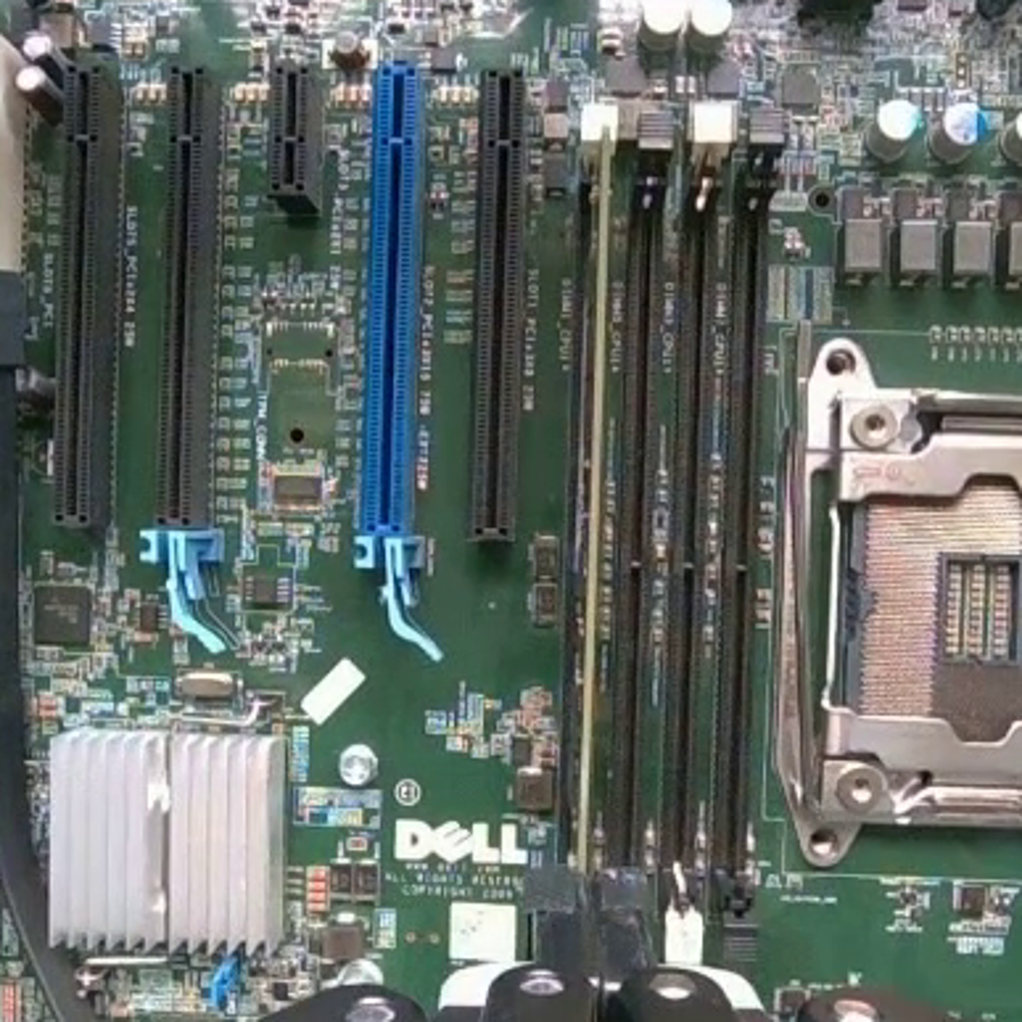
Ranked by vertical place in the image, with rank 1 nearest the top edge, which of the silver heatsink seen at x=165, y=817 or the processor socket has the lower-numbered rank? the processor socket
Which direction, left or right, in the image should the processor socket be carried to place it onto the silver heatsink? left
If the silver heatsink were pushed straight toward the processor socket, which way would it move from the camera's view, left or right? right
Ranked by vertical place in the image, with rank 1 nearest the top edge, which of the processor socket or the silver heatsink has the higher-numbered rank? the silver heatsink
